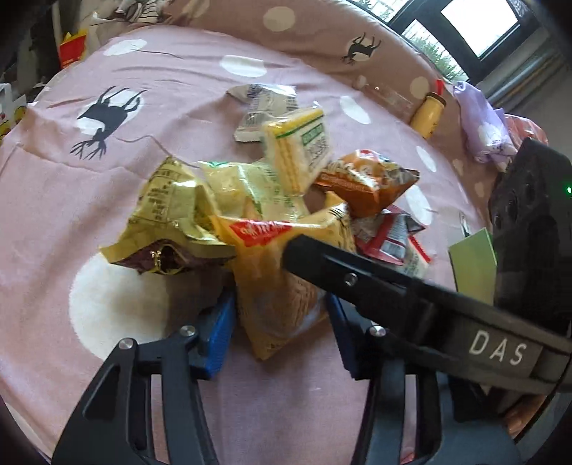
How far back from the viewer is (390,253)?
172mm

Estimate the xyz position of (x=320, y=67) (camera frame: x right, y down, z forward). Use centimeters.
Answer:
(8.0, -38.7, 39.9)

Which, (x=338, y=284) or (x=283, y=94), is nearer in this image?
(x=338, y=284)

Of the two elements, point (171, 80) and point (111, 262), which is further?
point (171, 80)

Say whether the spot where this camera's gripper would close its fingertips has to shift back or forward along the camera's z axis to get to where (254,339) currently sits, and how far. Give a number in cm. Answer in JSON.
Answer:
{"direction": "back", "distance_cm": 1.9}

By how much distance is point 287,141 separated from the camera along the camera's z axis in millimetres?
135

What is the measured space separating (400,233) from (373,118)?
273 mm

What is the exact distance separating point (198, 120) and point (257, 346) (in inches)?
7.34

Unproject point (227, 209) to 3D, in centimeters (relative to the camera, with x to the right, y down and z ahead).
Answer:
(-3.6, -1.5, 12.9)

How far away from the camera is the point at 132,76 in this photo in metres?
0.154

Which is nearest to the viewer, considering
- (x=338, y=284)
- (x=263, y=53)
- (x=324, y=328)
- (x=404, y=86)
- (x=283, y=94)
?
(x=338, y=284)

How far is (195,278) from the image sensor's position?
0.122 meters

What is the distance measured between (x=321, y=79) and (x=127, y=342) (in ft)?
1.409

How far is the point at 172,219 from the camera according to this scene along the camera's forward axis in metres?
0.086

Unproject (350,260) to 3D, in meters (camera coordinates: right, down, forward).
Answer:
(0.025, 0.010, 0.083)

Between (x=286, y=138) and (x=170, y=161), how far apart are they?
7.7 cm

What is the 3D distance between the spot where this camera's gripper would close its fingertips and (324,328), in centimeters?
4.3

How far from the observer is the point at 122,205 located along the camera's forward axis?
0.115 metres

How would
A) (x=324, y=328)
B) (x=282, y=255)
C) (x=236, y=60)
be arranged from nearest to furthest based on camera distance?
(x=282, y=255) < (x=324, y=328) < (x=236, y=60)

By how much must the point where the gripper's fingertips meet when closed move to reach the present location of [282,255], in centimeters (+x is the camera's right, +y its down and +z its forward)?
(-0.1, -2.5, -3.0)

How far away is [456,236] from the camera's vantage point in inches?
12.18

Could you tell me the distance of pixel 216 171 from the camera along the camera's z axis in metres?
0.134

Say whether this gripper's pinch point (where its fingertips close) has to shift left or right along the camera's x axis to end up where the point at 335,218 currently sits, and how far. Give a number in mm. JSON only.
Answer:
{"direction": "right", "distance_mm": 30}

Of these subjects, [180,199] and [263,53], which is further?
[263,53]

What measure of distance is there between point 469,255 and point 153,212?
35.4 centimetres

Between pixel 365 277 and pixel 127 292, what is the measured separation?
0.125 metres

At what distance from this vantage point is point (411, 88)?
0.416m
